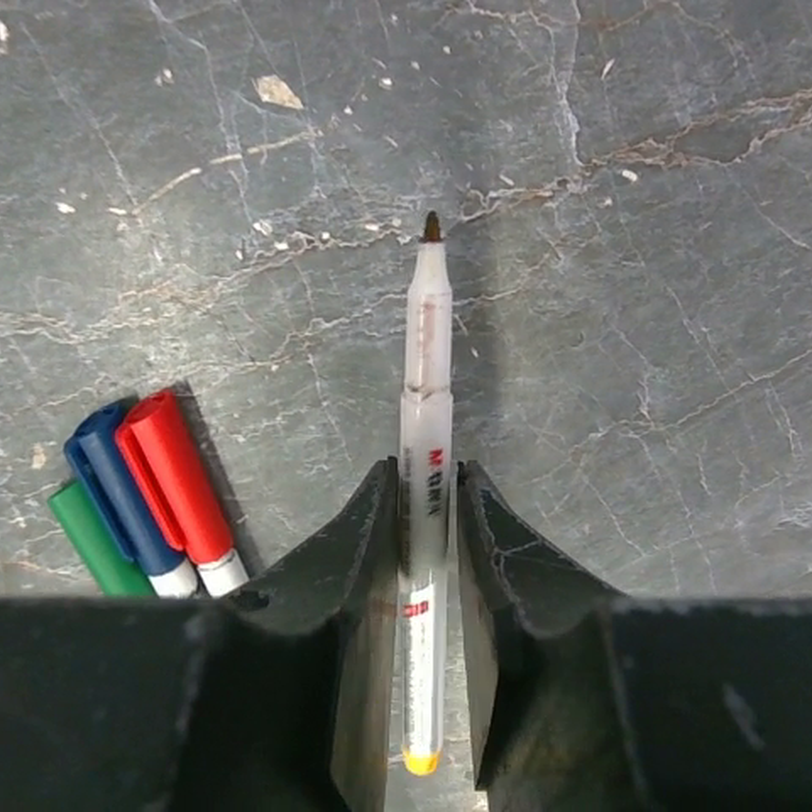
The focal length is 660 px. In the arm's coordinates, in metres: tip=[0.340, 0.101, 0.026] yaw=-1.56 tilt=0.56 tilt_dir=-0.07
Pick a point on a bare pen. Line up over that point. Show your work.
Bare pen: pixel (428, 339)
Where the gripper would land: (428, 482)
Error right in the image ≈ 0.000 m
Error up in the image ≈ 0.036 m
Image right, in the arm's axes = (cos(yaw), sin(yaw)) = (cos(-1.56), sin(-1.56)) = (0.011, -1.000)
Image up, in the arm's axes = (-sin(yaw), cos(yaw)) = (1.000, 0.011)
Move = error right · image right + error up · image up = 0.000 · (0.011, -1.000) + 0.036 · (1.000, 0.011) = (0.036, 0.000) m
Target = tip + move = (0.340, 0.101) + (0.036, 0.000) = (0.376, 0.101) m
Distance to move = √(0.036² + 0.000²) = 0.036 m
Lined up to begin with (within 0.02 m)? 0.036 ≥ 0.02, so no
